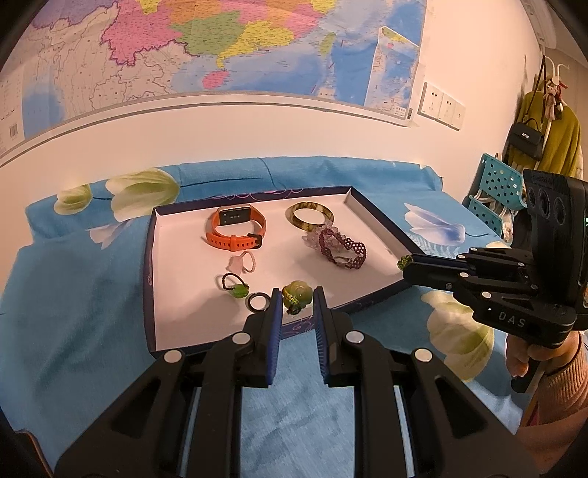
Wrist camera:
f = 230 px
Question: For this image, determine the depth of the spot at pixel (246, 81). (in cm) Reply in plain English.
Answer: Relative to the camera, the spot at pixel (246, 81) sits at a depth of 27.1 cm.

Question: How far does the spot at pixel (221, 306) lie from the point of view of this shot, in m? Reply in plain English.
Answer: Measured from the camera, the spot at pixel (221, 306) is 0.189 m away.

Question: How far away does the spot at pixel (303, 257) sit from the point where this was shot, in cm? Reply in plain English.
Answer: The z-distance from the camera to the spot at pixel (303, 257) is 25.5 cm.

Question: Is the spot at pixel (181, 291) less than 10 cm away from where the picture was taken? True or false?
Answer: false

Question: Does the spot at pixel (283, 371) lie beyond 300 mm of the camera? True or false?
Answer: false

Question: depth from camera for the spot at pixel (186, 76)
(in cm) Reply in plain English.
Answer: The spot at pixel (186, 76) sits 22.9 cm from the camera.

